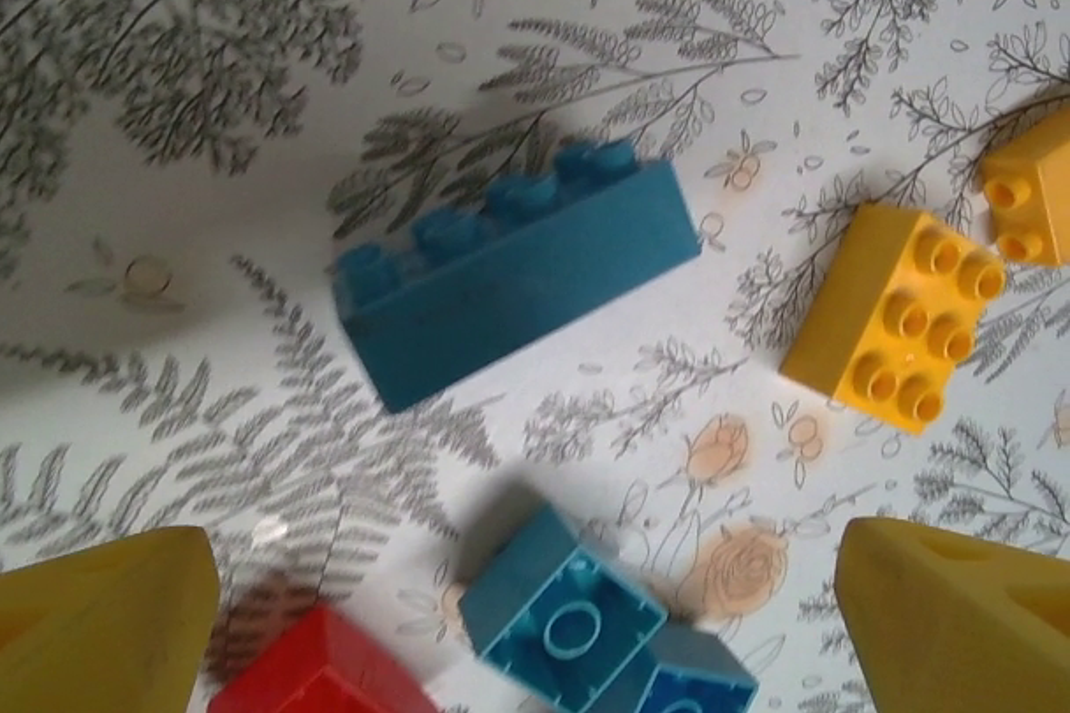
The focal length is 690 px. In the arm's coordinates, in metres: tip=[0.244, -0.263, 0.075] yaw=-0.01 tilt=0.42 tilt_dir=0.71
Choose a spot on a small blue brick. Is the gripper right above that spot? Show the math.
Small blue brick: pixel (560, 610)
Going straight down, the gripper lands at: (436, 413)
Gap right in the picture ≈ 0.020 m
Gap up in the picture ≈ -0.040 m
Picture right, in the arm's axes = (cos(yaw), sin(yaw)) = (cos(-0.01), sin(-0.01)) = (1.000, -0.010)
Picture up, in the arm's axes = (-sin(yaw), cos(yaw)) = (0.010, 1.000)
Move = gap right × picture right + gap up × picture up = 0.020 × (1.000, -0.010) + (-0.040) × (0.010, 1.000) = (0.020, -0.040) m
Goal = tip + move = (0.244, -0.263) + (0.020, -0.040) = (0.264, -0.303) m
Distance to move = √(0.020² + (-0.040)²) = 0.045 m
Lined up (within 0.02 m)? 0.045 ≥ 0.02, so no
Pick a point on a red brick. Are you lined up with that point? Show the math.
Red brick: pixel (322, 680)
Going straight down, the gripper lands at: (436, 413)
Gap right in the picture ≈ -0.029 m
Gap up in the picture ≈ -0.048 m
Picture right, in the arm's axes = (cos(yaw), sin(yaw)) = (cos(-0.01), sin(-0.01)) = (1.000, -0.010)
Picture up, in the arm's axes = (-sin(yaw), cos(yaw)) = (0.010, 1.000)
Move = gap right × picture right + gap up × picture up = -0.029 × (1.000, -0.010) + (-0.048) × (0.010, 1.000) = (-0.029, -0.048) m
Goal = tip + move = (0.244, -0.263) + (-0.029, -0.048) = (0.215, -0.311) m
Distance to move = √((-0.029)² + (-0.048)²) = 0.056 m
Lined up (within 0.02 m)? 0.056 ≥ 0.02, so no
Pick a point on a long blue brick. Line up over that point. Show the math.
Long blue brick: pixel (516, 275)
Going straight down, the gripper lands at: (436, 413)
Gap right in the picture ≈ 0.008 m
Gap up in the picture ≈ 0.034 m
Picture right, in the arm's axes = (cos(yaw), sin(yaw)) = (cos(-0.01), sin(-0.01)) = (1.000, -0.010)
Picture up, in the arm's axes = (-sin(yaw), cos(yaw)) = (0.010, 1.000)
Move = gap right × picture right + gap up × picture up = 0.008 × (1.000, -0.010) + 0.034 × (0.010, 1.000) = (0.008, 0.034) m
Goal = tip + move = (0.244, -0.263) + (0.008, 0.034) = (0.252, -0.229) m
Distance to move = √(0.008² + 0.034²) = 0.035 m
Lined up to begin with (within 0.02 m)? 0.035 ≥ 0.02, so no
